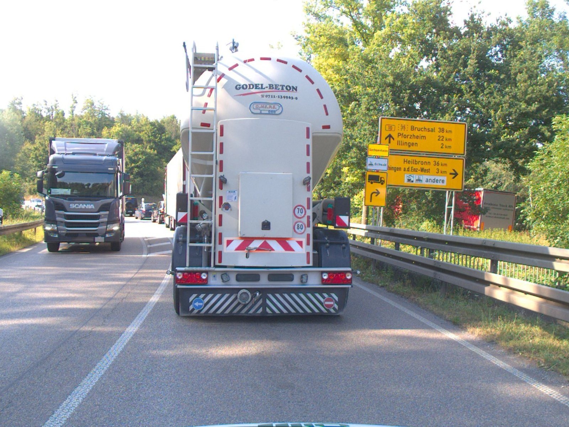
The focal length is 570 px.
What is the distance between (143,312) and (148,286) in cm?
283

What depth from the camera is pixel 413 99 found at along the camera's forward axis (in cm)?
2397

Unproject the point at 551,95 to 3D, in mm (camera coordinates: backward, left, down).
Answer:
(-25379, -11677, -4917)

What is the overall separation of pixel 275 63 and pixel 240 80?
59cm

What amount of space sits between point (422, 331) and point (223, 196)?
3.15 m

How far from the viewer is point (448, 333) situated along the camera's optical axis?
24.4ft

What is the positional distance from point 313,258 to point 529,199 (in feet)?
35.0

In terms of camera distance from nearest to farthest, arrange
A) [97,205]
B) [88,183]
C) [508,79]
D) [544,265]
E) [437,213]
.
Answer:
[544,265] → [97,205] → [88,183] → [437,213] → [508,79]

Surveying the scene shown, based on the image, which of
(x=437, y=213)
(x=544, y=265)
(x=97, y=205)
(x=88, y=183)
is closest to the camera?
(x=544, y=265)

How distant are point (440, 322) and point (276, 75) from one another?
4065mm

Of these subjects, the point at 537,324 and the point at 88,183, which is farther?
the point at 88,183

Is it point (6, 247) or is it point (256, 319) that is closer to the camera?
point (256, 319)

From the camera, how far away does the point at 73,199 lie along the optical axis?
19064 millimetres

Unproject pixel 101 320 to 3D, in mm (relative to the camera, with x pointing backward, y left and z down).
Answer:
(-7737, 2475, 1378)

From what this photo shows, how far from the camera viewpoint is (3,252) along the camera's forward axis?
716 inches

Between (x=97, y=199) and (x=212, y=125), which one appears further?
(x=97, y=199)

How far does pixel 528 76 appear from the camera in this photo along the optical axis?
25.7 m

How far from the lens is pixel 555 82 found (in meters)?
24.8

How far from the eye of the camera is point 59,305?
8832 millimetres

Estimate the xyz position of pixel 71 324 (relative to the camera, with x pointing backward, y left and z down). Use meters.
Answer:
(-7.50, 2.80, 1.39)

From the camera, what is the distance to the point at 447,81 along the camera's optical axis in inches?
1003

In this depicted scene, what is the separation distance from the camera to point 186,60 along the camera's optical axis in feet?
26.1

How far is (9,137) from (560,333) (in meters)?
48.6
